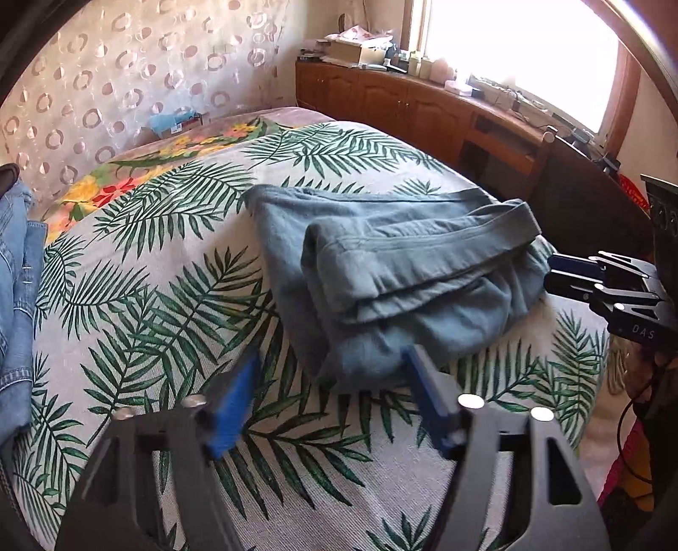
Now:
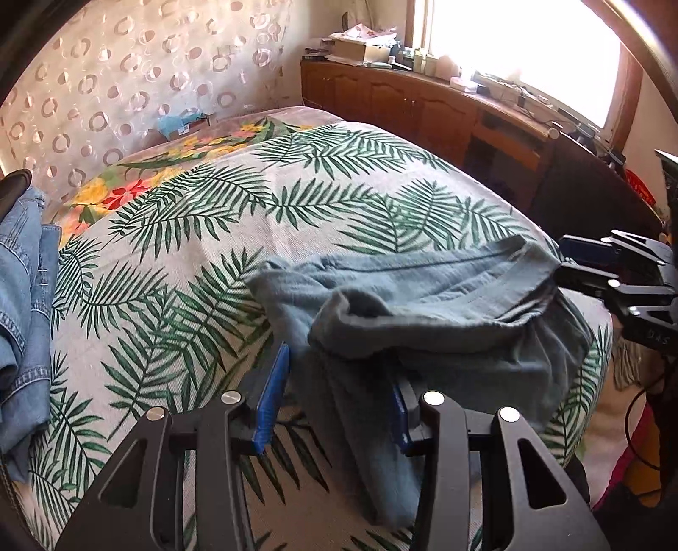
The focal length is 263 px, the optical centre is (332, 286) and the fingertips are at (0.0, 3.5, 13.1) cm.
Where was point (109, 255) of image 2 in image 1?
[92, 254]
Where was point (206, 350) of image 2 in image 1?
[185, 355]
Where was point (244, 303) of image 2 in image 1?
[225, 305]
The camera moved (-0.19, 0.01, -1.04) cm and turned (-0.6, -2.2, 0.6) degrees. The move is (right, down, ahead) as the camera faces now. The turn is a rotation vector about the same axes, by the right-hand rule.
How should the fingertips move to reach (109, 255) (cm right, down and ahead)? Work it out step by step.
In image 1: (92, 254)
Lens distortion: too large to triangulate
Depth ≈ 19.4 cm
Right of the camera ≈ -22.7 cm
Down from the camera ≈ -3.1 cm
From the fingertips = (right, down, depth) - fingertips = (-22.7, -3.1, 19.4) - (0.0, 3.5, 13.1) = (-22.7, -6.6, 6.3) cm
Would the fingertips close on that exact spot? no
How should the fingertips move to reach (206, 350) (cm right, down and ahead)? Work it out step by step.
In image 1: (185, 355)
Lens distortion: too large to triangulate
Depth ≈ 14.7 cm
Right of the camera ≈ -7.8 cm
Down from the camera ≈ 4.0 cm
From the fingertips = (right, down, depth) - fingertips = (-7.8, 4.0, 14.7) - (0.0, 3.5, 13.1) = (-7.8, 0.5, 1.6) cm
Would the fingertips close on that exact spot? no
